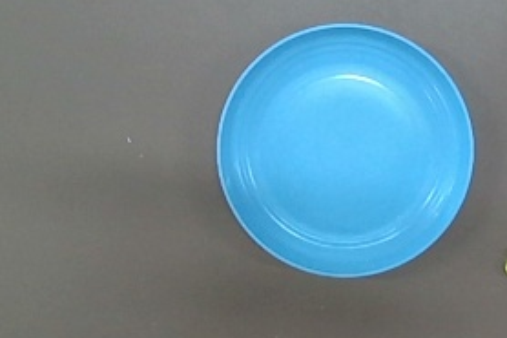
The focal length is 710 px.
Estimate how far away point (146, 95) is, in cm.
56.0
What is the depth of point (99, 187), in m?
0.573
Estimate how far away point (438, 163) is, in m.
0.563
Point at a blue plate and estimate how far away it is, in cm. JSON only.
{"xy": [345, 134], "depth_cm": 56.2}
